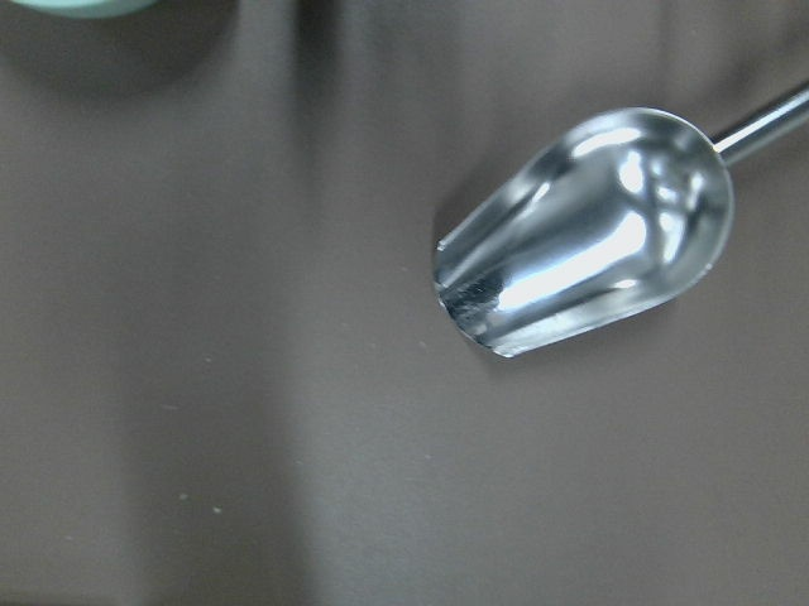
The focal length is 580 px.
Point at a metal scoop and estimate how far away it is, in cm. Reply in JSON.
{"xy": [611, 224], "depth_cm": 29.6}
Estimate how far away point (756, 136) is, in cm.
27.8
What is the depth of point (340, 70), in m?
0.31
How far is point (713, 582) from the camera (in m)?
0.34
